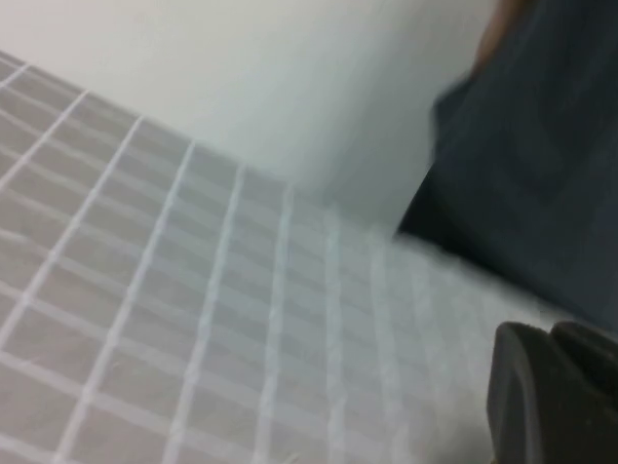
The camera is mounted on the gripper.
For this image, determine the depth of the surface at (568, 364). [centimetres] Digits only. 9.1
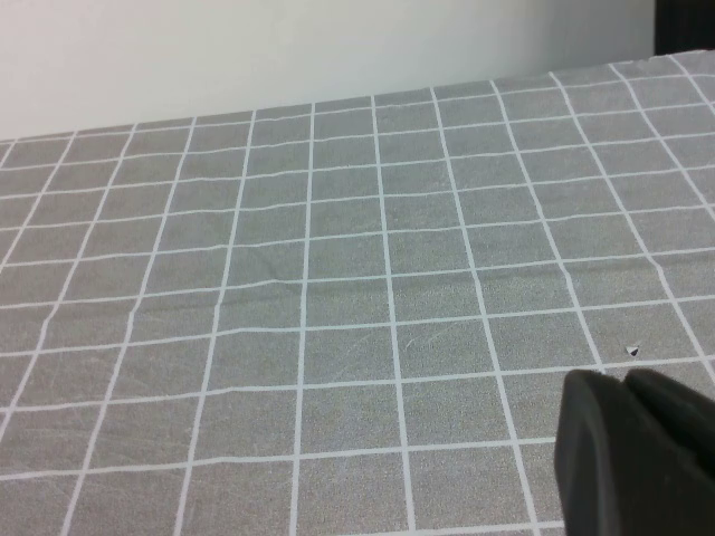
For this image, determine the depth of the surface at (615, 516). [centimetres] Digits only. 6.6
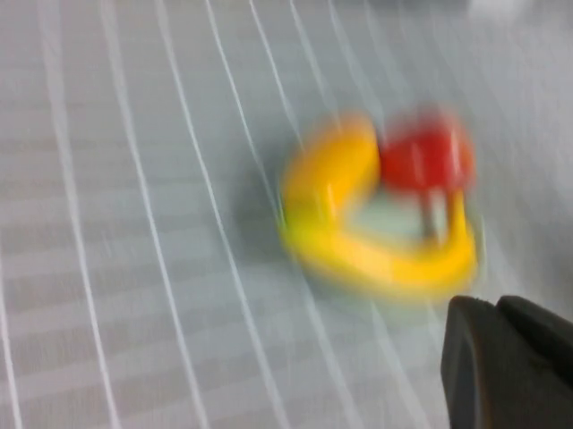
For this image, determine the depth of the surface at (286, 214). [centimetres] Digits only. 35.7
